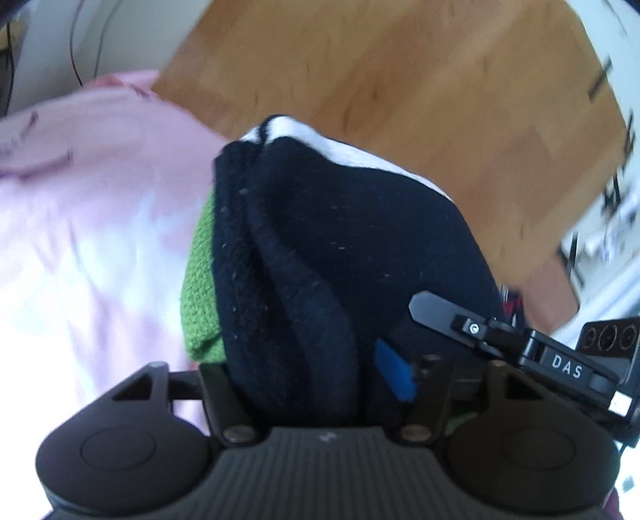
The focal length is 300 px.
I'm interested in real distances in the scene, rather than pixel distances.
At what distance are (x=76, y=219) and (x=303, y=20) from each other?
0.36m

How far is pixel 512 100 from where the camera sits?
343mm

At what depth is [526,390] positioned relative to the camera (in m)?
0.07

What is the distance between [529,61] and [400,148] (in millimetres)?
282

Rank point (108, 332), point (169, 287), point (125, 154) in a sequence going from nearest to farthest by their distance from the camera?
point (108, 332)
point (169, 287)
point (125, 154)

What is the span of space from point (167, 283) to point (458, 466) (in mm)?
173

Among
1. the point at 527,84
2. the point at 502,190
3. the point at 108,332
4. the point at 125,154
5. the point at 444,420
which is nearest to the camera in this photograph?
the point at 444,420

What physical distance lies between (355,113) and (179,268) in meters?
0.33

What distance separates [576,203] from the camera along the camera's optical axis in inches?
17.39

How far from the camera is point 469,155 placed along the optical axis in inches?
16.10

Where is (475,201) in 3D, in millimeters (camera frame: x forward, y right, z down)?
(457, 254, -125)

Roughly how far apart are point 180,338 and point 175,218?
0.10m

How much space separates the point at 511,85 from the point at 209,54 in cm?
45.2

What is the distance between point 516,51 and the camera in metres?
0.29

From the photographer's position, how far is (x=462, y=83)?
0.34m

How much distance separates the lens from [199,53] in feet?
1.00

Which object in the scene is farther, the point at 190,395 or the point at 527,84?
the point at 527,84

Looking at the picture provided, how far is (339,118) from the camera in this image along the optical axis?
384mm

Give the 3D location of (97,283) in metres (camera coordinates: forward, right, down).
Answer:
(0.129, -0.126, 0.005)

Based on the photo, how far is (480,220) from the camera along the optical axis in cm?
47.9

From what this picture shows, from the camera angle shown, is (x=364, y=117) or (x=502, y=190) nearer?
(x=364, y=117)

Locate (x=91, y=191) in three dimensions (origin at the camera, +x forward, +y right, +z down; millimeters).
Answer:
(156, -168, -59)

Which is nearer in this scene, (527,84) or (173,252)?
(173,252)
